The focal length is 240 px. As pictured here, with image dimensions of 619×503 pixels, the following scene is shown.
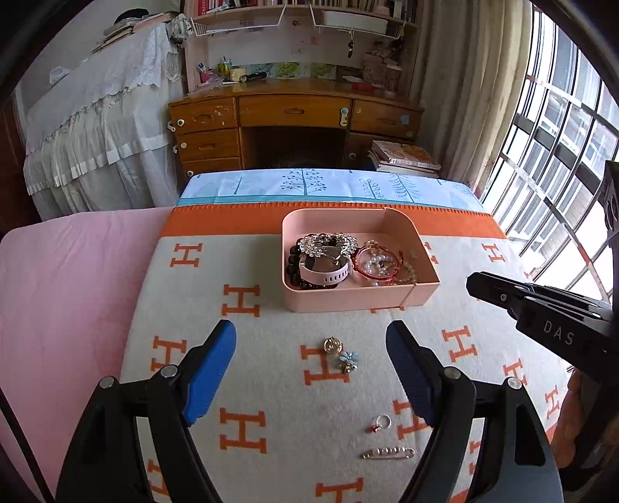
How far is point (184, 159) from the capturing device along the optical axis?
102.2 cm

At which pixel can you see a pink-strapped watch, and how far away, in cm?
(325,273), 24.9 cm

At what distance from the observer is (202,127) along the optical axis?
2.947 feet

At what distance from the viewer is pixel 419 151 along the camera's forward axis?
0.841 m

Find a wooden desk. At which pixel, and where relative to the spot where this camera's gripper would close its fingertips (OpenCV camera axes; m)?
(294, 116), offset (-0.059, -0.670, 0.770)

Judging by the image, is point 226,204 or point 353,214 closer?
point 353,214

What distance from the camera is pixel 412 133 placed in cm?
93.3

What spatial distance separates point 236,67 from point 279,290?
1.481m

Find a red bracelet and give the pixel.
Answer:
(377, 263)

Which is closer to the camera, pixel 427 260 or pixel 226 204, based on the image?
pixel 427 260

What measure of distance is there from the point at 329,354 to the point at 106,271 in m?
0.554

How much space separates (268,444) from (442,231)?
0.405 meters

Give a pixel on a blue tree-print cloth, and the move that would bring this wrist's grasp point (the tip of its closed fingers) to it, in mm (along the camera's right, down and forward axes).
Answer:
(329, 190), offset (39, -167, 293)

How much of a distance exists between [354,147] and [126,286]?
104.4 cm

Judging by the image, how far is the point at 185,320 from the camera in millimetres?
249

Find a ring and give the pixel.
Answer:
(381, 423)

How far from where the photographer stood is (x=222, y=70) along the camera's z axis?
991mm

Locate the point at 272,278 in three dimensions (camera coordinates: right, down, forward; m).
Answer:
(-0.044, 0.020, 0.295)

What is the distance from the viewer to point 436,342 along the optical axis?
244mm

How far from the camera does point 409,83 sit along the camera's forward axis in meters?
0.906

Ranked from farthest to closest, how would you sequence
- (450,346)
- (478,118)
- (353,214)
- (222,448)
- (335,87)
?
(335,87)
(478,118)
(353,214)
(450,346)
(222,448)

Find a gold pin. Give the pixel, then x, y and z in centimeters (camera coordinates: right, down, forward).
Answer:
(389, 453), at (7.9, 18.6, 16.7)

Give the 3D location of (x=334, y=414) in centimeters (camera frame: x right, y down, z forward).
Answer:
(2.5, 14.7, 19.5)
